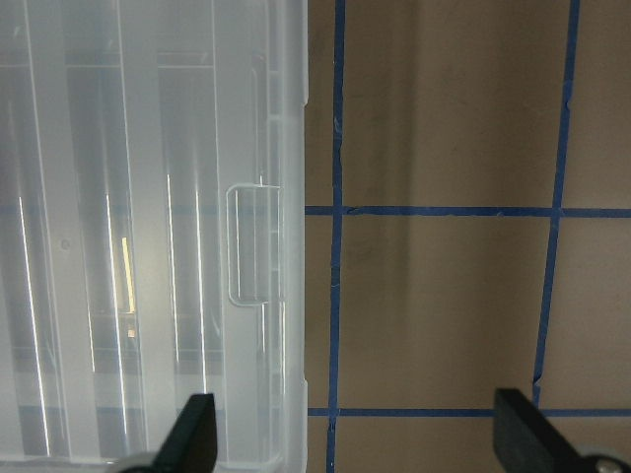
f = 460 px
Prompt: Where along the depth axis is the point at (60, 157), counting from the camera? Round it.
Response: 18 inches

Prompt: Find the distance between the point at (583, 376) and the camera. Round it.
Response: 21 inches

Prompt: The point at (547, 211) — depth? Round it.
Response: 19 inches

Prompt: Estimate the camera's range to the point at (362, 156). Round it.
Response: 19 inches

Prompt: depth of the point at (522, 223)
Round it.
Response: 19 inches

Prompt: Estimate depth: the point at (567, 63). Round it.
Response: 18 inches

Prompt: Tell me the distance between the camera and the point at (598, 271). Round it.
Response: 20 inches

